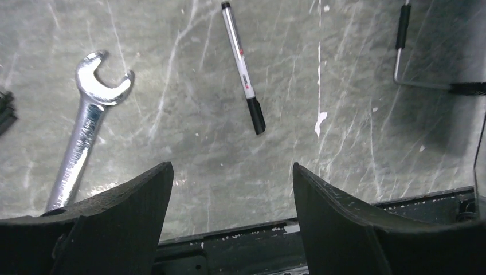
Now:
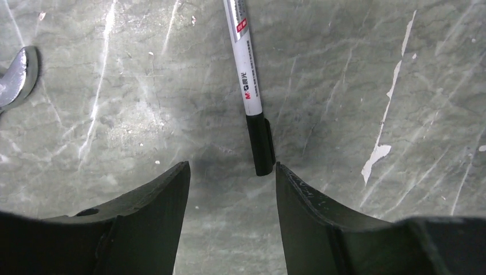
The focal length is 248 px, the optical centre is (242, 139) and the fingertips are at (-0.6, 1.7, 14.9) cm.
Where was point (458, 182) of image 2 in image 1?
[368, 132]
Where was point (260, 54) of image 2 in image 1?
[250, 66]
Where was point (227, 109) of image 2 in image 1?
[235, 97]
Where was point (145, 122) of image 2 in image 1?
[190, 109]
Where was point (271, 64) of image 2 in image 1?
[256, 71]
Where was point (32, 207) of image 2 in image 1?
[116, 175]
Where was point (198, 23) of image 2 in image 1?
[217, 53]
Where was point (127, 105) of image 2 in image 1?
[180, 99]
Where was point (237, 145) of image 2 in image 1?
[243, 119]
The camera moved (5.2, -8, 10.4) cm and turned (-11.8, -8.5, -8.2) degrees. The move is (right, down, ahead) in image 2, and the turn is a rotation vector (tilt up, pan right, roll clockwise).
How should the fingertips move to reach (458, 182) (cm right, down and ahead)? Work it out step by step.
Match in image 1: (368, 132)
Lens distortion: small
Without the rotation = (368, 132) rotated by (11.8, 8.5, 8.2) degrees = (425, 100)
Disparity in y = 100 - 182 = -82 px
Pixels from centre = 100 - 139 = -39 px
Depth = (focal length × move down - pixels from centre × move ahead) / disparity = (248 × (-8) - (-39) × 10.4) / (-82) = (-1984 - (-405.6)) / (-82) = -1578.4 / (-82) = 19.2 cm
Right of the camera ≈ 17.0 cm
Down from the camera ≈ 3.4 cm
Offset = (right, down, depth) - fingertips = (17.0, 3.4, 19.2) - (-0.6, 1.7, 14.9) = (17.6, 1.7, 4.3) cm
Between the fingers? no
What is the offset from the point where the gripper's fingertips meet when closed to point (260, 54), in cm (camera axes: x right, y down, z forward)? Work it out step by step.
Match in image 1: (250, 66)
Lens distortion: small
Without the rotation = (250, 66) rotated by (11.8, 8.5, 8.2) degrees = (305, 9)
Disparity in x = 305 - 260 = 45 px
Pixels from centre = 305 - 242 = 63 px
Depth = (focal length × move right - pixels from centre × move ahead) / disparity = (248 × 5.2 - 63 × 10.4) / 45 = (1289.6 - 655.2) / 45 = 634.4 / 45 = 14.1 cm
Right of the camera = (x - centre x) × depth / focal length = (260 - 242) × 14.1 / 248 = 1.0 cm
Down from the camera = (y - centre y) × depth / focal length = (54 - 139) × 14.1 / 248 = -4.8 cm
Offset = (right, down, depth) - fingertips = (1.0, -4.8, 14.1) - (-0.6, 1.7, 14.9) = (1.6, -6.5, -0.8) cm
Between the fingers? no
